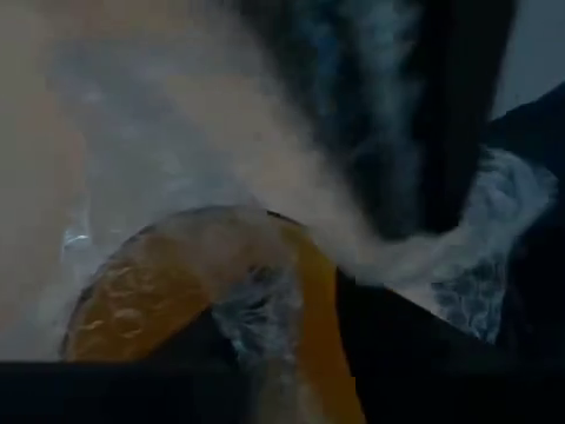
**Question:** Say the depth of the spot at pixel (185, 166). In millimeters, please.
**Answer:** 229mm

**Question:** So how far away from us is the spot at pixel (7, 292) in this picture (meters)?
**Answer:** 0.179m

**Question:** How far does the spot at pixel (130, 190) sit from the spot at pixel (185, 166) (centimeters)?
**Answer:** 3.5cm

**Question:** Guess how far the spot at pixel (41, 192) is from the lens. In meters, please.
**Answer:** 0.199m

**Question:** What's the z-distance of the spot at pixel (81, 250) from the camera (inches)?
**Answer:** 7.7in

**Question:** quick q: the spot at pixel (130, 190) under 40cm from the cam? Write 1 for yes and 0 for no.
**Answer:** 1

